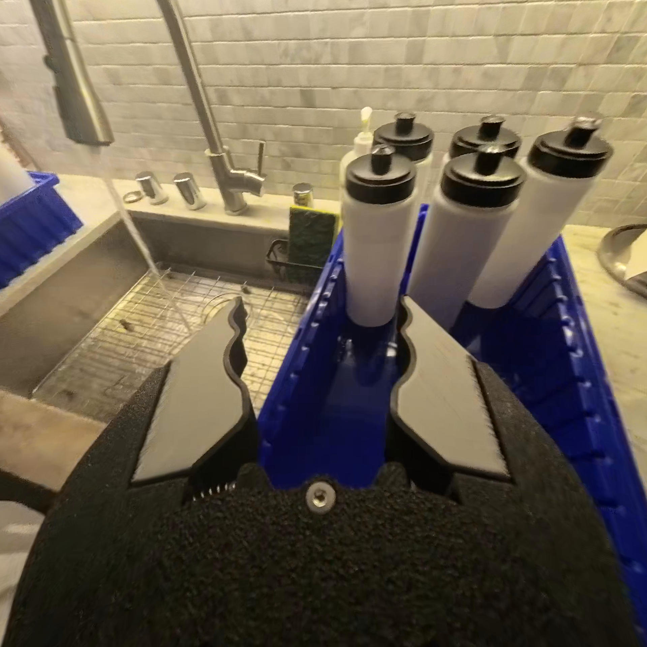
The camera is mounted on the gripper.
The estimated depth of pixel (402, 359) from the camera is 109 millimeters.
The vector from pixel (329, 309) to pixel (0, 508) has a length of 472 millimeters.
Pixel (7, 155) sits 472 millimeters from the camera.
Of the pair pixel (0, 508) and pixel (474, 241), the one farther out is pixel (0, 508).
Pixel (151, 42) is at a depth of 466 millimeters.
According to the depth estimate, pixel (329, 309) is 321 millimeters from the camera.
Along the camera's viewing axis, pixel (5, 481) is 349 millimeters out.
